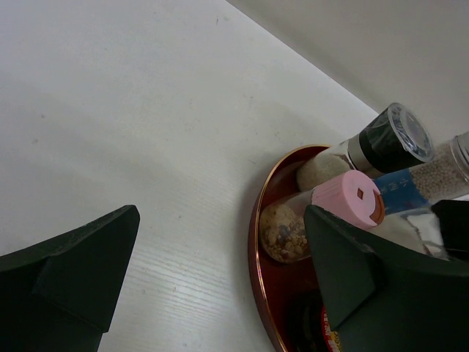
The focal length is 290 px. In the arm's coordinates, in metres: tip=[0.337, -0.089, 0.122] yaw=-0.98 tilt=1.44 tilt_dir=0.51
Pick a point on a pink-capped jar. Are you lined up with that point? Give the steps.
Pink-capped jar: at (350, 196)
Going straight down, the gripper lands at: (153, 260)
Offset right in the image ≈ 0.107 m
Offset up in the image ≈ 0.035 m
Image right, in the arm's axes = (cos(yaw), sin(yaw)) = (cos(-0.98), sin(-0.98)) = (0.557, -0.830)
Image up, in the arm's axes = (-sin(yaw), cos(yaw)) = (0.830, 0.557)
Move = offset right × image right + offset up × image up = 0.107 × (0.557, -0.830) + 0.035 × (0.830, 0.557) = (0.089, -0.069) m
Goal = tip + move = (0.337, -0.089) + (0.089, -0.069) = (0.426, -0.158) m
Distance to move = √(0.089² + (-0.069)²) = 0.113 m
Lined up (within 0.02 m)? 0.113 ≥ 0.02, so no
